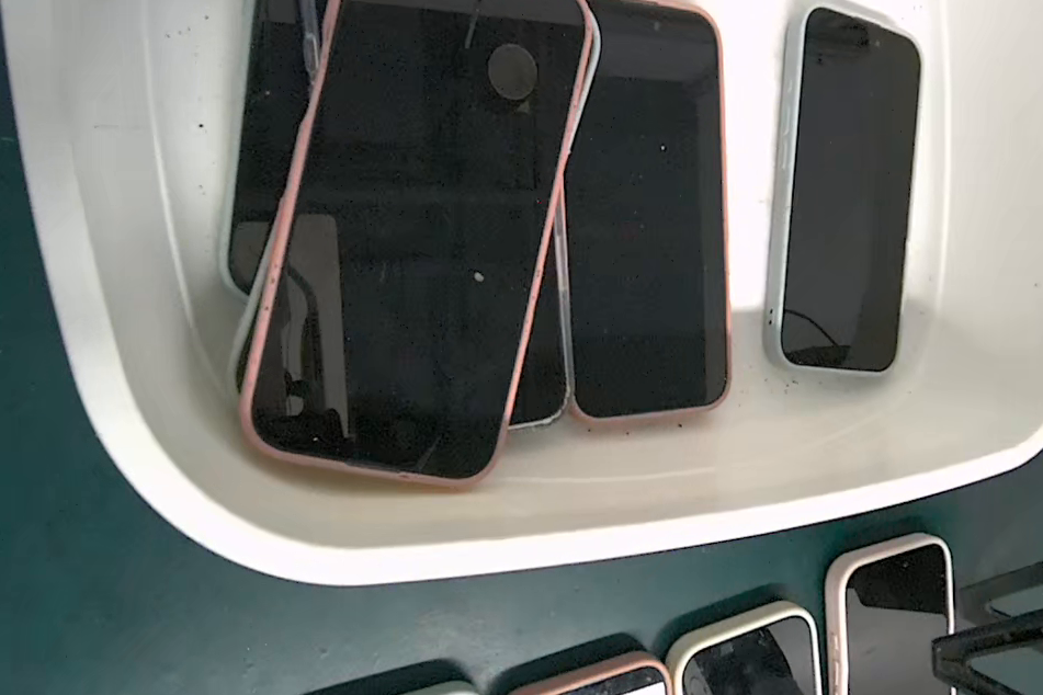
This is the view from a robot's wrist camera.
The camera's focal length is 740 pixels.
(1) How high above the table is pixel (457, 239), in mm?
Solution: 50
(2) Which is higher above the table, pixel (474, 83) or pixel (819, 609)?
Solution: pixel (474, 83)
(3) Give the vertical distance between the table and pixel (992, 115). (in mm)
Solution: 35
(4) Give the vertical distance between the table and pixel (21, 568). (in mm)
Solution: 0
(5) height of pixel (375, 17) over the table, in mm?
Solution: 51
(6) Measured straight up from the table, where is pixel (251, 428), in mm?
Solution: 44
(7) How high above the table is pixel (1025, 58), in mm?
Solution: 51
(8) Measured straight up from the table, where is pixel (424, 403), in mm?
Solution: 49
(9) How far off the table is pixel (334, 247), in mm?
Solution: 47
